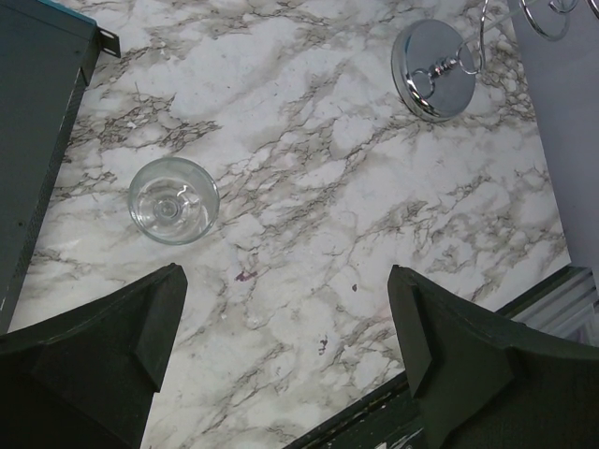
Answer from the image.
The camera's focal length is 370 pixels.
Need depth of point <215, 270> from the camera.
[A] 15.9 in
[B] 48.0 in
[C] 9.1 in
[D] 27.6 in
[A] 15.9 in
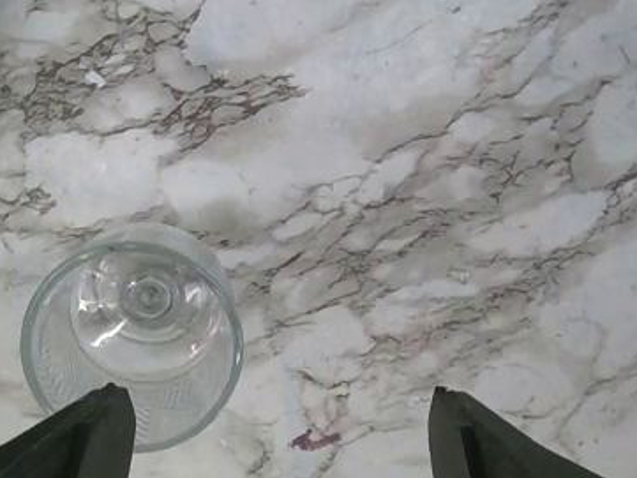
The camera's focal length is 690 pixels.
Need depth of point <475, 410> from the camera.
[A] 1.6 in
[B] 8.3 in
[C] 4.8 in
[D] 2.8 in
[C] 4.8 in
